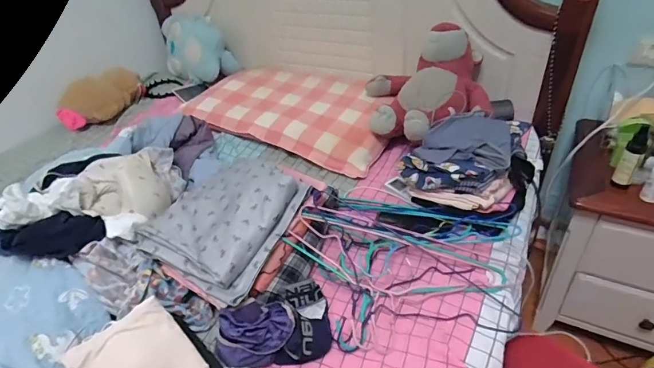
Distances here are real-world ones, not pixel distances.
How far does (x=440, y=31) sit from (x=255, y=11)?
66.3 cm

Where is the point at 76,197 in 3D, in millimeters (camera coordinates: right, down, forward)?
(-458, 25, 725)

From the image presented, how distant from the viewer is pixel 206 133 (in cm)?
115.1

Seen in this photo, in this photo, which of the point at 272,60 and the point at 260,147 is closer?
the point at 260,147

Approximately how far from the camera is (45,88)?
165.4cm

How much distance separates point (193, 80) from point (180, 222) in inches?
37.48

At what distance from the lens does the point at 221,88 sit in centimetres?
132.6

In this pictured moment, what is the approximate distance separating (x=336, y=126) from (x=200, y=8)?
28.10 inches

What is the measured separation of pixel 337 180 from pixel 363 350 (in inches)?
18.68

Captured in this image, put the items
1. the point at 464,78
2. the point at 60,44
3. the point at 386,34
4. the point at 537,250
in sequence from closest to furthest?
the point at 464,78 < the point at 386,34 < the point at 537,250 < the point at 60,44

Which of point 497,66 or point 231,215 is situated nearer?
point 231,215

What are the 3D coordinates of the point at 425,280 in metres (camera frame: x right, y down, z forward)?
(0.185, 0.181, 0.743)

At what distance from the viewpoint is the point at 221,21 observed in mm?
1420

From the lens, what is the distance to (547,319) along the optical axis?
3.747ft

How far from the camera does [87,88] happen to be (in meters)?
1.294

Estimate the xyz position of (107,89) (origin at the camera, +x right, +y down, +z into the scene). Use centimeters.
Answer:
(-74.2, -31.9, 134.3)

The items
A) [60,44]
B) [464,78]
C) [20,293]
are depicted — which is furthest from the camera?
[60,44]

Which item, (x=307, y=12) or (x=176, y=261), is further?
(x=307, y=12)

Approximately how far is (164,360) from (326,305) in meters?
0.272

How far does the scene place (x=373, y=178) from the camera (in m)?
0.996

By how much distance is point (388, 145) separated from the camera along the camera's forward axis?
1112 millimetres

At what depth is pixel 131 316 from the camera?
2.031ft

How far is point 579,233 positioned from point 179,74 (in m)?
1.501
